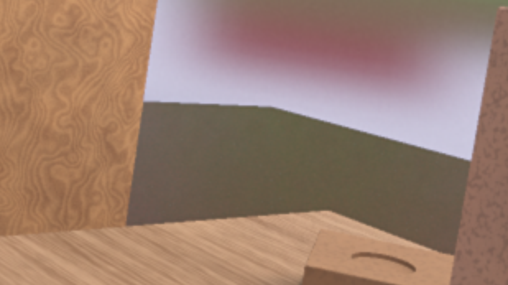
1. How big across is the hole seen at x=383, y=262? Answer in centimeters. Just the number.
3.9
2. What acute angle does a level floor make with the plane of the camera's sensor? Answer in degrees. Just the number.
81
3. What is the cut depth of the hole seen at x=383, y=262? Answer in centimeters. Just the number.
0.3
